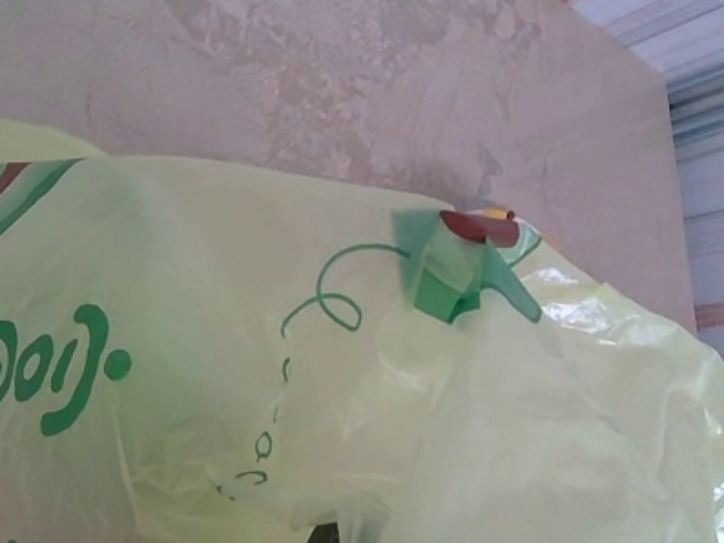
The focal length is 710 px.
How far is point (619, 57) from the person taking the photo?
0.750 meters

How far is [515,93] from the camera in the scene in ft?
1.912

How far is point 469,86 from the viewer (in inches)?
21.16

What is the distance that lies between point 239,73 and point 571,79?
387 mm

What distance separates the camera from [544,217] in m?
0.582

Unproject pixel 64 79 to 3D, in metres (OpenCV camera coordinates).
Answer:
(-0.129, -0.083, 0.308)

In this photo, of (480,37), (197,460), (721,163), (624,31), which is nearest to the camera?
(197,460)

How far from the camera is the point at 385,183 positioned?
1.394ft

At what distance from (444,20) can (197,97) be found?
242 millimetres

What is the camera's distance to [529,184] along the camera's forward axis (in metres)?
0.574

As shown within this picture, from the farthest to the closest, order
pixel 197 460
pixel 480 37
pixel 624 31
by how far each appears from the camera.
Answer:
pixel 624 31 → pixel 480 37 → pixel 197 460

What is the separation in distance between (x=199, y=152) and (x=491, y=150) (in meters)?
0.263

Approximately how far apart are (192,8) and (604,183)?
441mm

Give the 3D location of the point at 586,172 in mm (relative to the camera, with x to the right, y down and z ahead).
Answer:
(202, -89, 651)

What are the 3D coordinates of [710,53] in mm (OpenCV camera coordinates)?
(377, -235, 788)

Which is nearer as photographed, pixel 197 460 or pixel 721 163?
pixel 197 460

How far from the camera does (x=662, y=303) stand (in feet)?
2.364

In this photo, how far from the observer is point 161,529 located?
13.6 centimetres

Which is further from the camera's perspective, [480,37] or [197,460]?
[480,37]

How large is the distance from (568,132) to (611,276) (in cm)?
13.5

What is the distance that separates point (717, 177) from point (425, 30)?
48.5cm

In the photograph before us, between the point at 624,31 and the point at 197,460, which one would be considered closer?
the point at 197,460

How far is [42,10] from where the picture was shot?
0.307 meters
